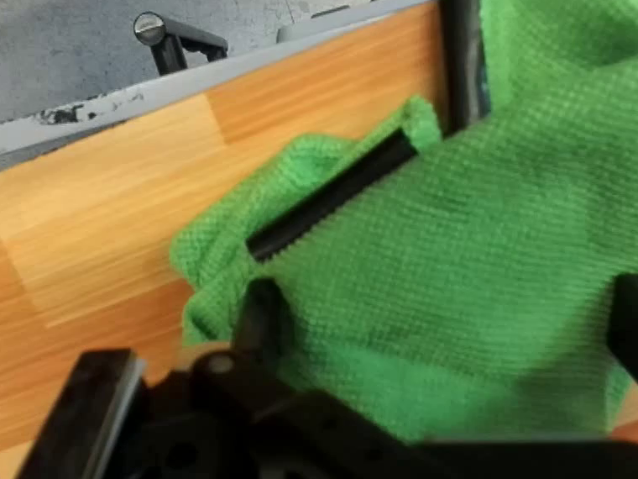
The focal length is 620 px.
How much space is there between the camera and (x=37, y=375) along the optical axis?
7.78 inches

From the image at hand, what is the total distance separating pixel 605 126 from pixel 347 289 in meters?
0.071

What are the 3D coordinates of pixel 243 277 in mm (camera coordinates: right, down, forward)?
(-20, 10, 162)

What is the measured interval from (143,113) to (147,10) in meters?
0.613

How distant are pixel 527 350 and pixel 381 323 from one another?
3.9cm

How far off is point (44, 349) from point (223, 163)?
82mm

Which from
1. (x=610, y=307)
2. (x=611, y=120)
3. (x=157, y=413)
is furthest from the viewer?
(x=610, y=307)

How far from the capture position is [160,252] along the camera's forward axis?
18.6cm

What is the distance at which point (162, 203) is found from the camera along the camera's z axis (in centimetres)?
18.2

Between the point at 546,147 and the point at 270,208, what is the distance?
2.80 inches

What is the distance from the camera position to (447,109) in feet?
0.566

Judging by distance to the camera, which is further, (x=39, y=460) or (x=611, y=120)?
(x=611, y=120)

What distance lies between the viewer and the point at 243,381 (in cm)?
10.9

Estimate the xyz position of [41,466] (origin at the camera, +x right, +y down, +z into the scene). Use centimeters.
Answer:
(-3.9, 3.2, 8.9)

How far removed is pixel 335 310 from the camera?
154 mm

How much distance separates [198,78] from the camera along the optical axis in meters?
0.187

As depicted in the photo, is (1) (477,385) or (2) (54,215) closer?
(1) (477,385)

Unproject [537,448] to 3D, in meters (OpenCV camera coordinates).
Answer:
(0.034, 0.032, 0.093)

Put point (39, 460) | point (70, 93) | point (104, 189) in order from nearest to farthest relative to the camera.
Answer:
point (39, 460) → point (104, 189) → point (70, 93)

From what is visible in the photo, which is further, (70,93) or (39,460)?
(70,93)

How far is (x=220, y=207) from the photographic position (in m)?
0.171

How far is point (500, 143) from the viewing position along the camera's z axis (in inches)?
5.58

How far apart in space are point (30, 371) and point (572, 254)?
164mm
